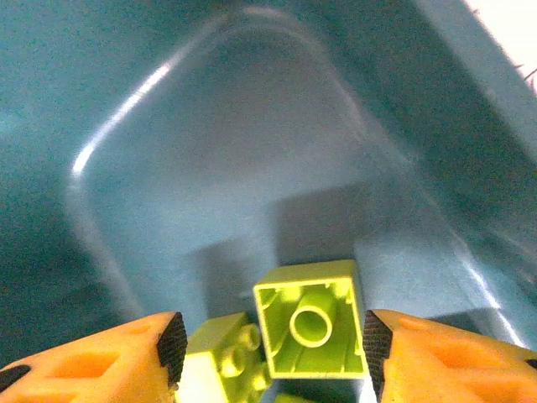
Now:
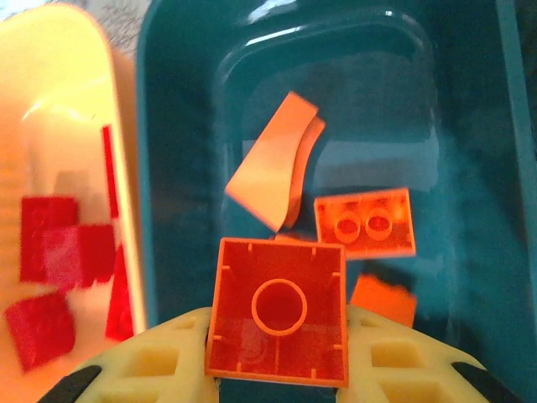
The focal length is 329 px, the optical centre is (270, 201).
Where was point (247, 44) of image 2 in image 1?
out of view
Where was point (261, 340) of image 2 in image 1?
moved
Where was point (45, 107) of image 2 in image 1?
out of view
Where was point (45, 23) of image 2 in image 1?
out of view
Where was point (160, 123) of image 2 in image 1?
out of view
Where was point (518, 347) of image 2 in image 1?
out of view
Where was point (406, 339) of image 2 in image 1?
on the gripper
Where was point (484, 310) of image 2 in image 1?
out of view
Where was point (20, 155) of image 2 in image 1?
out of view
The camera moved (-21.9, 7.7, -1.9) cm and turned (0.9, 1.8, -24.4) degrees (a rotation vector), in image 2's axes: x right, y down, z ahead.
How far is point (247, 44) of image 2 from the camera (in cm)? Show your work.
Match in image 1: out of view, so can't triangulate
Depth: about 21.1 cm
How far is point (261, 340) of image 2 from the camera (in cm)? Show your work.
Match in image 1: it moved, so can't triangulate
Depth: about 7.7 cm
